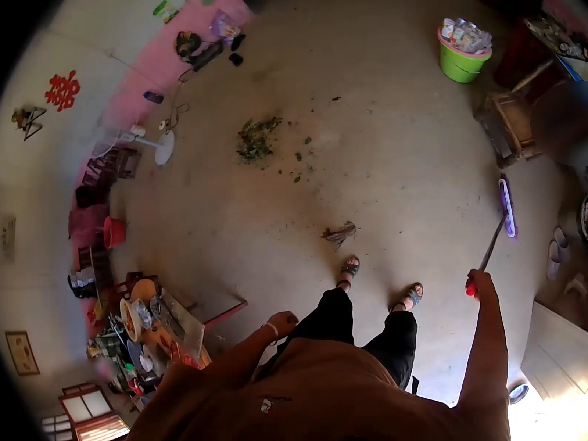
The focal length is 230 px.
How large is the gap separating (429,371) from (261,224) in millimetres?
1460

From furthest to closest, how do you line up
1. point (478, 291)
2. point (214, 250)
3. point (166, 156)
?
point (166, 156) > point (214, 250) > point (478, 291)

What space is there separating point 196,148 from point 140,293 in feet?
4.51

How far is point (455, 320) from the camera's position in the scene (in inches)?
37.18

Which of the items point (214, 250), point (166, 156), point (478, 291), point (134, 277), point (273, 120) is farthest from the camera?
point (134, 277)

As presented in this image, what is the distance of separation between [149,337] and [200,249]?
0.85 meters

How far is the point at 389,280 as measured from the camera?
112.4cm

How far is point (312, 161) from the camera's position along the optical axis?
139.8 cm

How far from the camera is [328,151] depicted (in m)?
1.34

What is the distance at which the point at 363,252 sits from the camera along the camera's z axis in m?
1.22

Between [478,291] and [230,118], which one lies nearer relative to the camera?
[478,291]

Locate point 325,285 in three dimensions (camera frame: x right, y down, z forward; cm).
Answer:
(18.2, 38.9, 130.4)

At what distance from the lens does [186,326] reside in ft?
3.09

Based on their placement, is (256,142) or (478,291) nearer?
(478,291)

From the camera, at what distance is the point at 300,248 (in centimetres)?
139.1

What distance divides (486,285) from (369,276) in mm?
795

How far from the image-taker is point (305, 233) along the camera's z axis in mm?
1392

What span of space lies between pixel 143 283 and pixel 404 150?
1.86m

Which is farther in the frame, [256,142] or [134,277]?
[134,277]

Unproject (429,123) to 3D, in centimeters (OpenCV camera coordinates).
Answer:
(81.6, -61.7, 111.9)

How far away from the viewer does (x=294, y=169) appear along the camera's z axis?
4.751 ft

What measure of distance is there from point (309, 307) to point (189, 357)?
789 mm

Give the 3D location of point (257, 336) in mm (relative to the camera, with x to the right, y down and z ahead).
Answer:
(-95, 276, 485)
